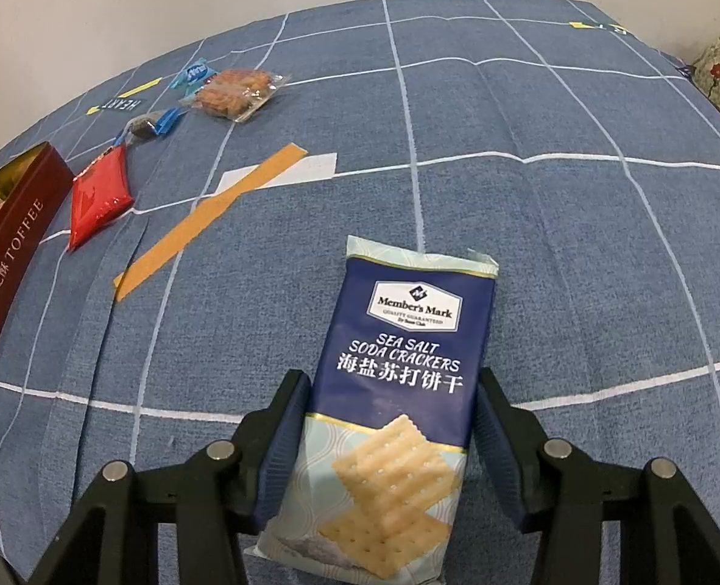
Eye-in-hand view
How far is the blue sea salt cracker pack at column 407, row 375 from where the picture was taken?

approximately 11.0 cm

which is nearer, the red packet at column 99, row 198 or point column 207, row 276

point column 207, row 276

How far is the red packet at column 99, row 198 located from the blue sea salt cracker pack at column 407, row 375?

approximately 24.4 cm

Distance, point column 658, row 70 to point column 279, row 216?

approximately 35.7 cm

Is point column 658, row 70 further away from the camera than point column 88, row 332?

yes

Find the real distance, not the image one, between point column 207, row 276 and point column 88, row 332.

approximately 8.3 cm

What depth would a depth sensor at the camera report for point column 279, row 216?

approximately 18.3 cm

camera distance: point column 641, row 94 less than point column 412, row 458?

no

